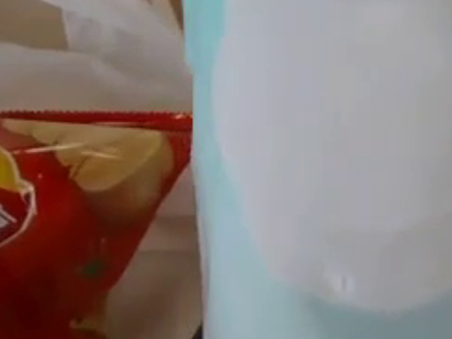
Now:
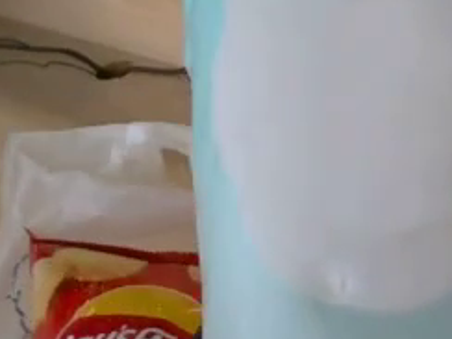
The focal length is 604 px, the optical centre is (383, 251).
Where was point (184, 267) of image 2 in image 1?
[0, 120]
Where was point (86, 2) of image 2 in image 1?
out of view
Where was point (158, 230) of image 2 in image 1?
out of view
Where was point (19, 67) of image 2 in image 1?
out of view
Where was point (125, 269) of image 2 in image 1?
out of view
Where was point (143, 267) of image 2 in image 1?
out of view
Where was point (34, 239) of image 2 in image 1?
out of view
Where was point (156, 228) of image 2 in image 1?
out of view
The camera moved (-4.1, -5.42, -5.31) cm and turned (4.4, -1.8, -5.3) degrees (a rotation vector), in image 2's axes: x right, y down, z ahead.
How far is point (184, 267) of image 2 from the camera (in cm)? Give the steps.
Same point in image 1: (0, 120)
Lens distortion: too large to triangulate
Estimated depth ~ 30.1 cm
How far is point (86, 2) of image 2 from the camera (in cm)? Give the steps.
Same point in image 1: out of view, so can't triangulate
Estimated depth ~ 70.4 cm
